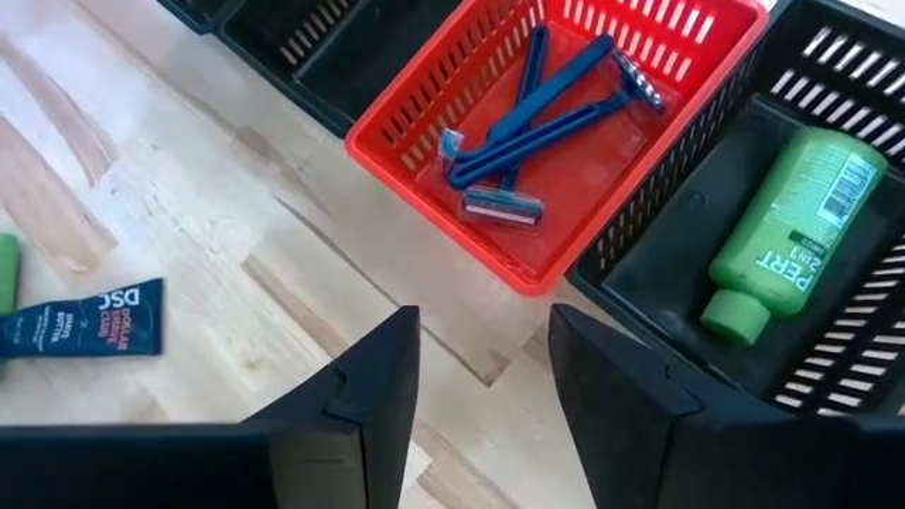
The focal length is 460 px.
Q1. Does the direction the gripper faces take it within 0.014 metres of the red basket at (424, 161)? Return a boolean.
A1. false

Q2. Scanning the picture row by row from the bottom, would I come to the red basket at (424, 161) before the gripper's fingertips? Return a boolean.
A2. false

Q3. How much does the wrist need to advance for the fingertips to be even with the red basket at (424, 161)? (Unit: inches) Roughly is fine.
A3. 6 inches

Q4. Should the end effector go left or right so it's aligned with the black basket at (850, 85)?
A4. right

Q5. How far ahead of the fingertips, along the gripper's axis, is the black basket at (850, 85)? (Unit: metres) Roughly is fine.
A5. 0.12 metres

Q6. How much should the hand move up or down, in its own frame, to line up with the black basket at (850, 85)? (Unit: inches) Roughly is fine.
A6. up 2 inches

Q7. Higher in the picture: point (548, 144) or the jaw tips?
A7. point (548, 144)

